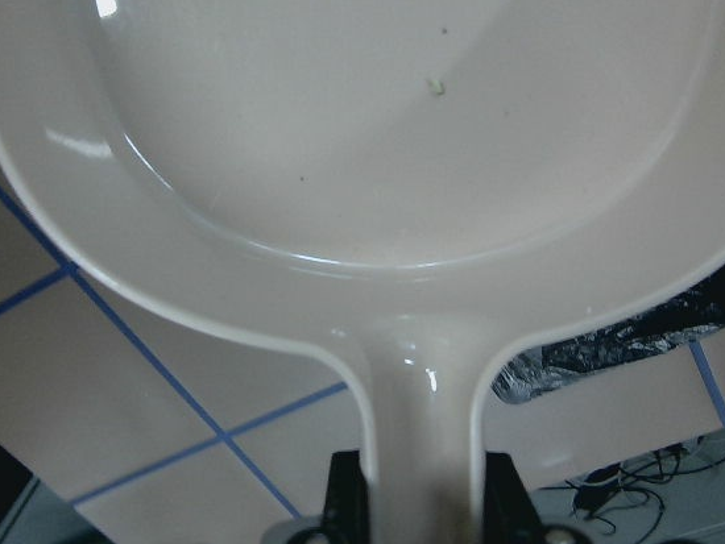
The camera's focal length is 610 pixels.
Need to know if the surface at x=697, y=528 is further from the camera than the surface at x=364, y=77. -> Yes.
Please tell me whether the surface at x=719, y=300 or the surface at x=475, y=399 is farther from the camera. -> surface at x=719, y=300
Tell me if the surface at x=564, y=233 is beyond 20 inches from the camera. -> No.
